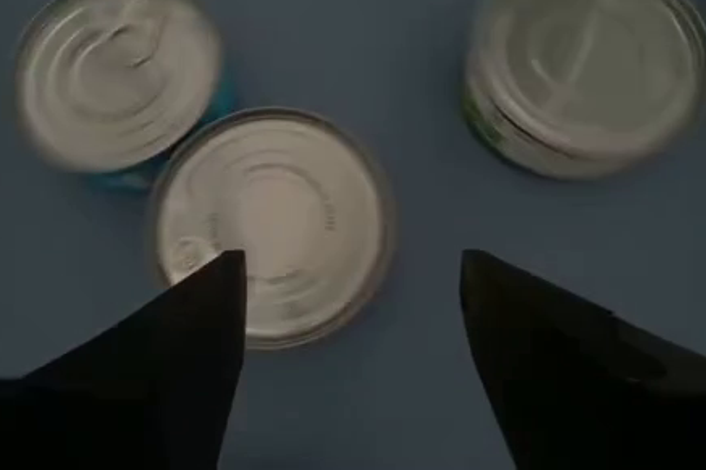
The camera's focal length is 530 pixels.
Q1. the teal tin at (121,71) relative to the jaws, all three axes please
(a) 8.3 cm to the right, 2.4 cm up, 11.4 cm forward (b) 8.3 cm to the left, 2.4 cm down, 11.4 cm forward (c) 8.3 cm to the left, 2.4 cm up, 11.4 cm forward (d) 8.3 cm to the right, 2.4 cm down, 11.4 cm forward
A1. c

